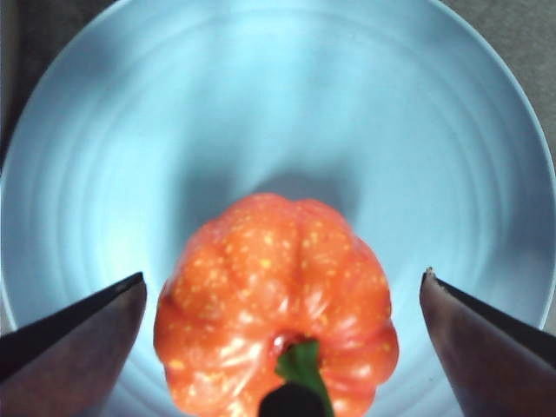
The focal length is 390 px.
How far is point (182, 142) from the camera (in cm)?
16.2
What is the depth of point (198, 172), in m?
0.16
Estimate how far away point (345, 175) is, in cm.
16.6
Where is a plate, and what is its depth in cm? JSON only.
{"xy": [278, 104], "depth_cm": 16.2}
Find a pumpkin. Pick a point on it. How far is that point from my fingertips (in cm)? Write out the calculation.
Where the fingertips would meet: at (284, 282), depth ≈ 13.4 cm
Pumpkin: at (278, 296), depth ≈ 11.0 cm
Ahead = object depth - fingertip depth = 11.0 - 13.4 = -2.4 cm
Right of the fingertips ≈ -0.2 cm
Down from the fingertips ≈ -0.1 cm
Distance = √(ahead² + right² + down²) = √((-2.4)² + (-0.2)² + (-0.1)²) = 2.4 cm
